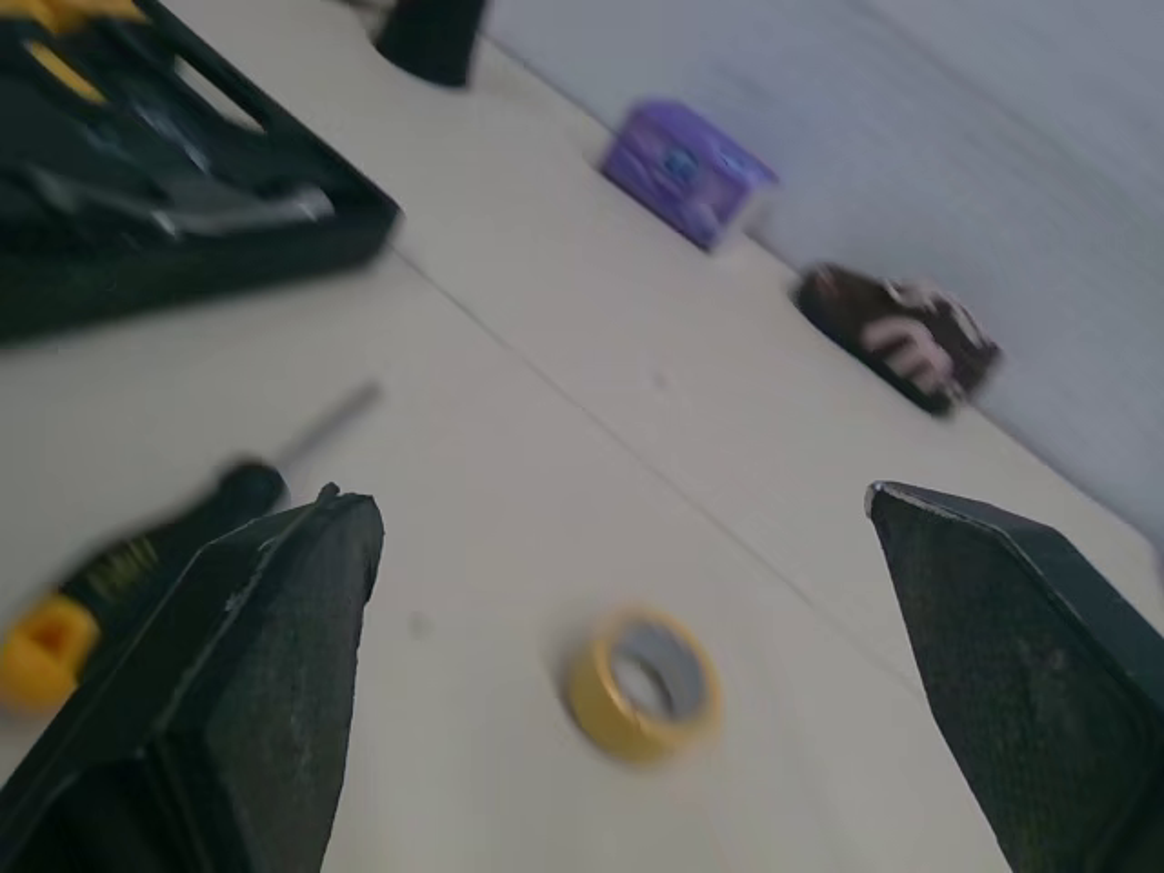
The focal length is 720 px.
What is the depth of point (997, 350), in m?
0.551
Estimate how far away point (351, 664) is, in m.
0.089
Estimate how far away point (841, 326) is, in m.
0.567
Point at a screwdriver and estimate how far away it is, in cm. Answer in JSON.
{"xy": [75, 632], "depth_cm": 15.2}
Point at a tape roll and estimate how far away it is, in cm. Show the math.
Position in the image: (644, 682)
Endpoints: (595, 640), (694, 739)
Apparent size = √((694 − 595)² + (739 − 640)²) = 140 px
Actual size ≈ 3.9 cm
Distance from the camera = focal length × actual size / apparent size = 720 × 3.9 / 140 = 20.1 cm
